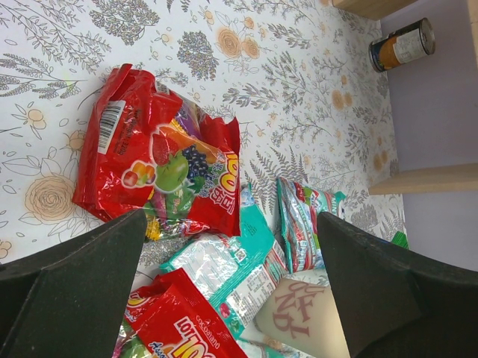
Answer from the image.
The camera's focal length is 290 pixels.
Input: How far must I push the gripper forward so the fingertips line up with the red bag located at 161,175? No need to be exact. Tell me briefly.
Output: 84 mm forward.
Input: How far is the fingertip position from the pump bottle located at 299,316? No need to be exact. Tell me briefly.
Output: Something like 228 mm.
Input: Is the teal-and-white bag located at 231,272 beyond where the jaws end up after a 90 mm advance along their pointing direction?
Output: nope
Input: Do we move right or left to line up with the red bag located at 161,175? Answer in a sentence.
Output: For the red bag located at 161,175, it's left.
